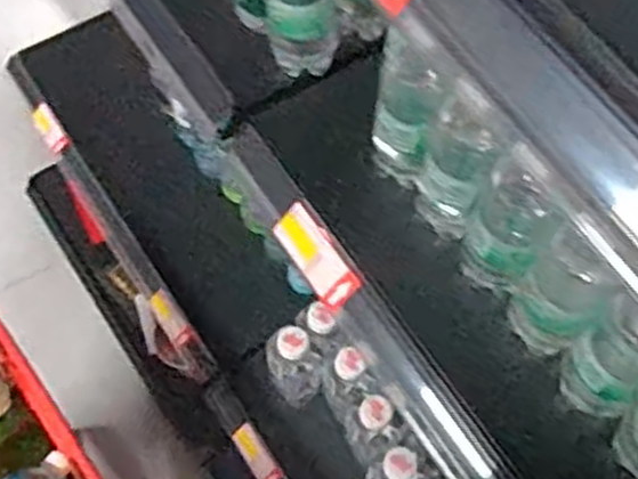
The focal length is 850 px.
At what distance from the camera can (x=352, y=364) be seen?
103.4cm

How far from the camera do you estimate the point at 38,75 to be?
1.409m

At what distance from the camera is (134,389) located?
62.71 inches

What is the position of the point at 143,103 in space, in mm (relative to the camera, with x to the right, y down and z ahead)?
(-285, -222, 1393)

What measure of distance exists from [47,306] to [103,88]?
1.485 feet

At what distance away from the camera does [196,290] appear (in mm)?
1354

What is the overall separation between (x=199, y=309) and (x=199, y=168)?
223 millimetres

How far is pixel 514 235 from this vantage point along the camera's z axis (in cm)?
59.2

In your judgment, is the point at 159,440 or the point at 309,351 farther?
the point at 159,440

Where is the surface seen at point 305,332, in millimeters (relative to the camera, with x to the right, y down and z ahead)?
(-16, 117, 1070)

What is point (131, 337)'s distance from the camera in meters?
1.601

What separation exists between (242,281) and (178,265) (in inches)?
4.82

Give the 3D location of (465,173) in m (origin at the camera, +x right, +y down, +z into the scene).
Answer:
(0.108, -0.049, 0.621)

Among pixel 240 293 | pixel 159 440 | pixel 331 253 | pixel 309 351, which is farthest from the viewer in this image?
pixel 159 440

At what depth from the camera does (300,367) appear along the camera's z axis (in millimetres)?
1096

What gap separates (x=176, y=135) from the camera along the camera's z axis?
1.352 meters

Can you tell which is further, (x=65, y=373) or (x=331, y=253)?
(x=65, y=373)

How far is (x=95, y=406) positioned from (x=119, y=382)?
0.060m

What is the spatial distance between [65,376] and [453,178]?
1.155m

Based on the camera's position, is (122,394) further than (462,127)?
Yes

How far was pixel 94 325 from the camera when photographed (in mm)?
1613

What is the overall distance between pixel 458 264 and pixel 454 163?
0.317 feet

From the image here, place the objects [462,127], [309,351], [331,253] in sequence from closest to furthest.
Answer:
[462,127]
[331,253]
[309,351]
